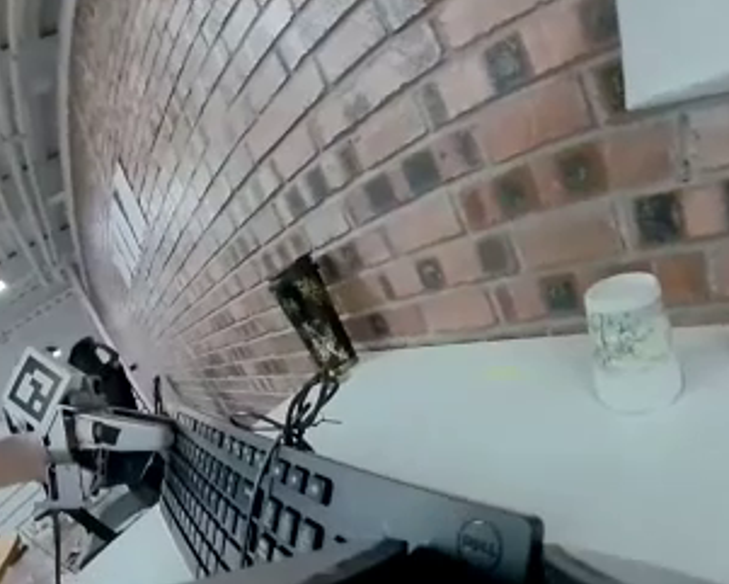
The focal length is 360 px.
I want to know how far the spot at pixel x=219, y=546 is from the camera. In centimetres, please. 17.5 cm
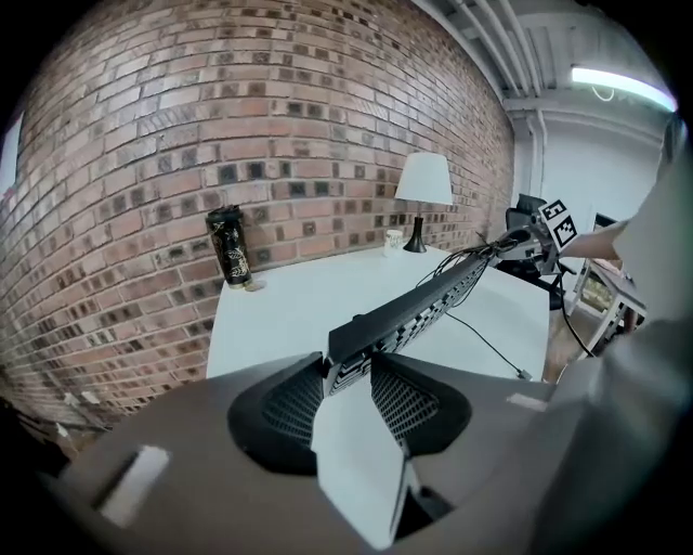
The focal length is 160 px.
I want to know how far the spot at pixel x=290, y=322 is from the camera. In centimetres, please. 27.5 cm
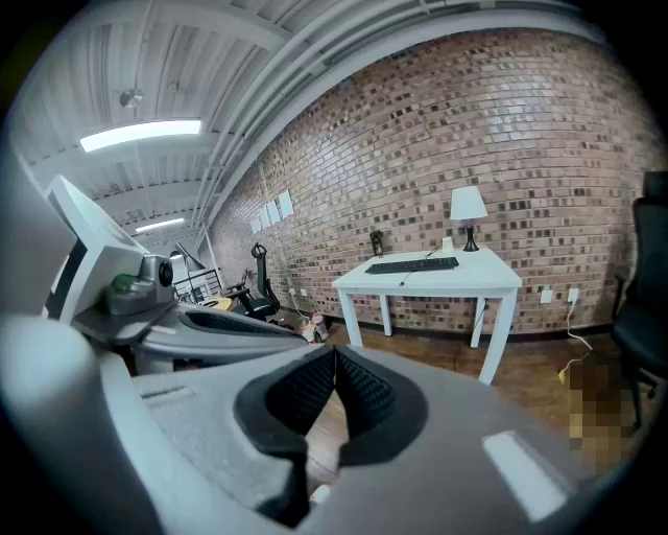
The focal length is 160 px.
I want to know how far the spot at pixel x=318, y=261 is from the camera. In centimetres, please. 167.8 cm
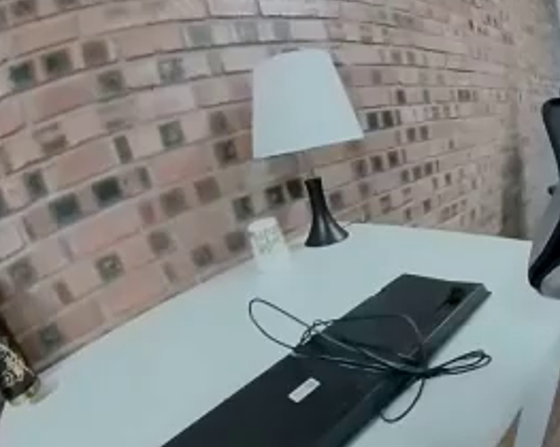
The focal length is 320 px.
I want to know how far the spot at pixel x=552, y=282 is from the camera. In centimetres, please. 15.1 cm
